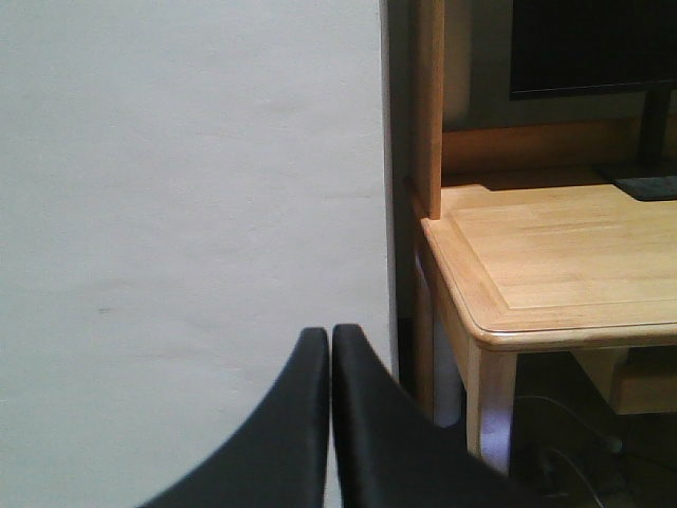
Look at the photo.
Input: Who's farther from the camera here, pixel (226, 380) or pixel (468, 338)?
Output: Pixel (226, 380)
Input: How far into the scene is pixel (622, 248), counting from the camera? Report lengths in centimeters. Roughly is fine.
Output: ~64 cm
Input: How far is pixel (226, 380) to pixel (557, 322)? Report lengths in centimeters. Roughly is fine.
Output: ~57 cm
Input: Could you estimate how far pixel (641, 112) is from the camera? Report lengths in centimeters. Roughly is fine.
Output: ~96 cm
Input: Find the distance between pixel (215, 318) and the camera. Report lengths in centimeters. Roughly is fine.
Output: ~84 cm
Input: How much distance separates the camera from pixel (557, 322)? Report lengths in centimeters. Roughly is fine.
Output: ~50 cm
